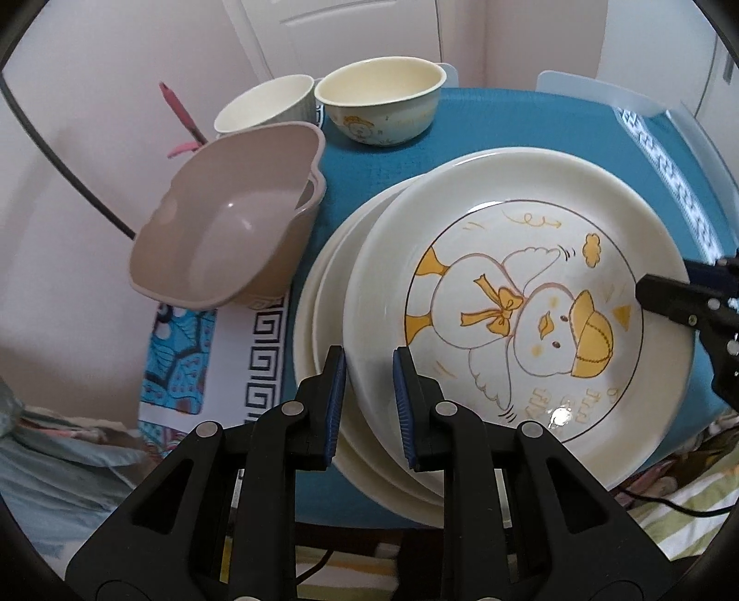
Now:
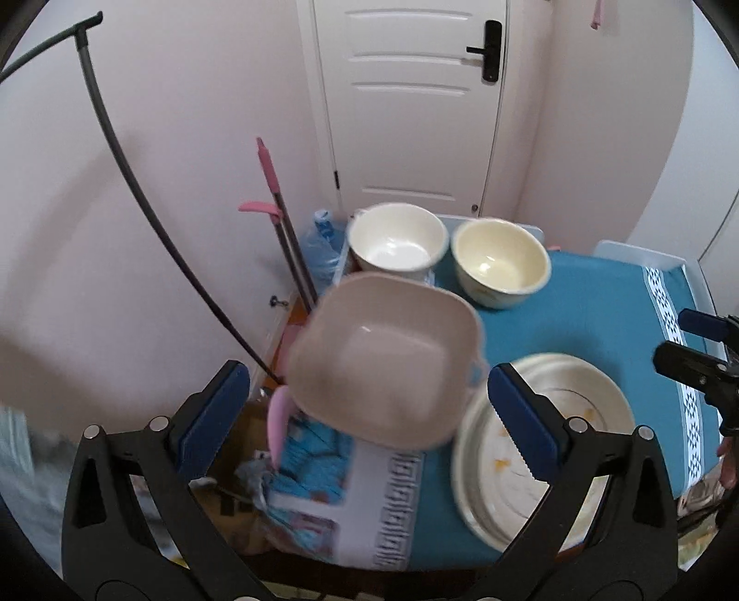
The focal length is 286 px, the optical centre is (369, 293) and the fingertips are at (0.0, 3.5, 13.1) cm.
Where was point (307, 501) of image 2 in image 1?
[174, 412]
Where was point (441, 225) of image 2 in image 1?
[307, 77]
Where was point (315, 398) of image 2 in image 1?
[164, 281]
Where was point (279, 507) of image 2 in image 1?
[149, 421]
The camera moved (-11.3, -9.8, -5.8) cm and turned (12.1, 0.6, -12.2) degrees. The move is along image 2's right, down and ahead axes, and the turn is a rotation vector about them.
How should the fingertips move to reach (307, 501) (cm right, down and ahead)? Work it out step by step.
Same point in image 1: (174, 412)
Lens distortion: too large to triangulate
Depth ≈ 20.2 cm
Right of the camera ≈ -5.6 cm
Down from the camera ≈ 18.6 cm
Offset = (right, down, depth) − fingertips = (-5.6, 18.6, 20.2) − (0.0, 3.5, 13.1) = (-5.6, 15.1, 7.1) cm
Between the fingers? no
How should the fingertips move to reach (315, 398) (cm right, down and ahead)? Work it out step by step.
Same point in image 1: (164, 281)
Lens distortion: too large to triangulate
Depth ≈ 24.0 cm
Right of the camera ≈ -4.8 cm
Down from the camera ≈ 9.3 cm
Offset = (right, down, depth) − fingertips = (-4.8, 9.3, 24.0) − (0.0, 3.5, 13.1) = (-4.8, 5.8, 10.9) cm
Between the fingers? no
